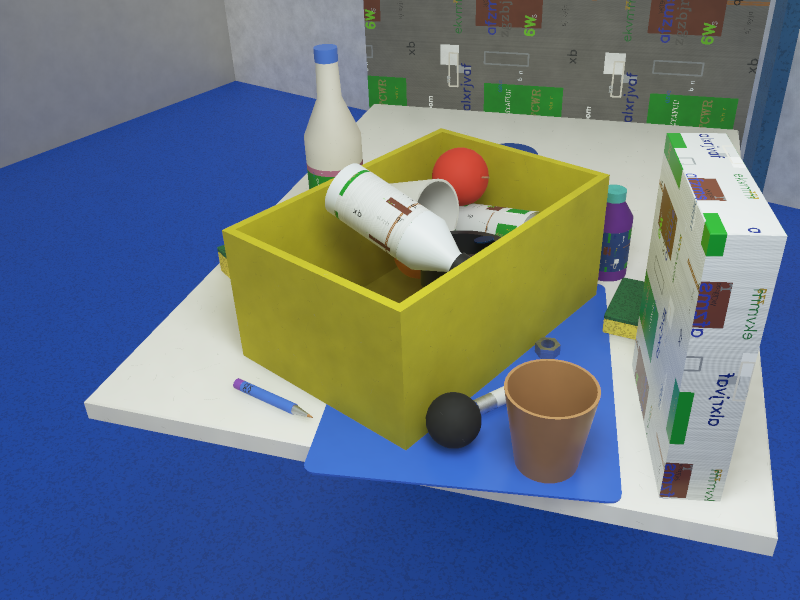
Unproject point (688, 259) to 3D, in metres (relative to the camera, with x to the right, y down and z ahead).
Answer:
(0.242, -0.034, 0.682)

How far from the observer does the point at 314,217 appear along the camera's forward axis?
38.43 inches

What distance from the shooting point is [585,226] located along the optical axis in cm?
97.1

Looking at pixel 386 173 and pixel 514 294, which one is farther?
pixel 386 173

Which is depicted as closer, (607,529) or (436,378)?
(436,378)

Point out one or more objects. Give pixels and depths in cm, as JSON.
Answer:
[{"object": "box", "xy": [702, 311], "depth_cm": 65.2}, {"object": "cup", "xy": [545, 436], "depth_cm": 74.1}]

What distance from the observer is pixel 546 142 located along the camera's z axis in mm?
1516

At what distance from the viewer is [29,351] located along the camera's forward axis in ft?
8.231

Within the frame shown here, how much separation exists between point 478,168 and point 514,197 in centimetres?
8.2

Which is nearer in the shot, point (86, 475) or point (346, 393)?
point (346, 393)

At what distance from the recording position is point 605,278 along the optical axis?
109.4cm

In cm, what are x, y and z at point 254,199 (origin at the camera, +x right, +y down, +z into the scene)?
(-60.4, -41.7, 337.1)

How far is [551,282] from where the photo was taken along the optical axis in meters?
0.953

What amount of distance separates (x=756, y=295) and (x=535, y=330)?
34.9cm

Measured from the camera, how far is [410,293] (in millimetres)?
1078

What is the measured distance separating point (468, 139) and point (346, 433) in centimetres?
44.7

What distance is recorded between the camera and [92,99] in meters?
4.022

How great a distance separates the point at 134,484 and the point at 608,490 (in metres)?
1.531
